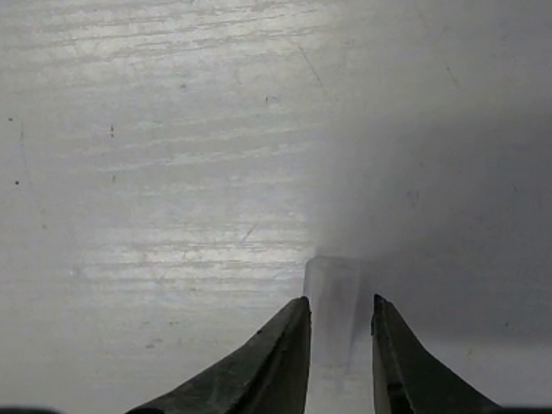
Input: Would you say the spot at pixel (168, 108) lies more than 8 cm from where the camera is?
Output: yes
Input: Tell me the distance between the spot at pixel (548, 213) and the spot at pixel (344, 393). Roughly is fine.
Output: ~8 cm
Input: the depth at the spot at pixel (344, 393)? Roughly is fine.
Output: ~16 cm
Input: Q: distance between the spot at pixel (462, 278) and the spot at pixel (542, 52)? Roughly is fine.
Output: ~6 cm
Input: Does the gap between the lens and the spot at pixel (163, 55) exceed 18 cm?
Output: no
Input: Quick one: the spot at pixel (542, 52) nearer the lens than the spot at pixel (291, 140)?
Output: yes
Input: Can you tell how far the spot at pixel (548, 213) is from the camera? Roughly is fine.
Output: ~13 cm
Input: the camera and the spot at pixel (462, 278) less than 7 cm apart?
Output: no
